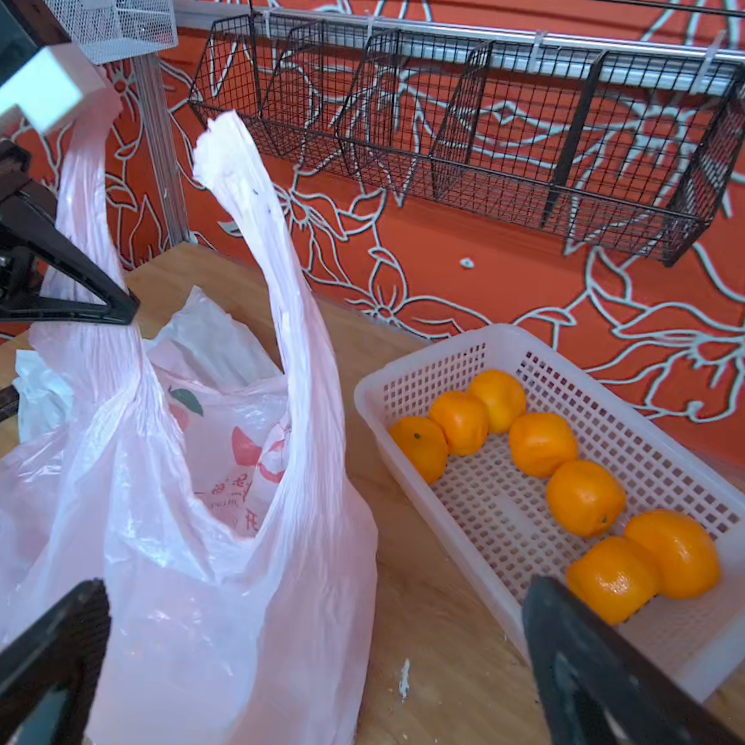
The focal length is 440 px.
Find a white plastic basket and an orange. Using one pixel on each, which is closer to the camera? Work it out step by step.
White plastic basket: pixel (484, 508), depth: about 50.5 cm
Orange: pixel (666, 532), depth: about 41.5 cm
Comparison: 41.5 < 50.5
Answer: orange
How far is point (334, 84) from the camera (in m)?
0.612
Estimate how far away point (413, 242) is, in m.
0.684
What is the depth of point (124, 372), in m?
0.287
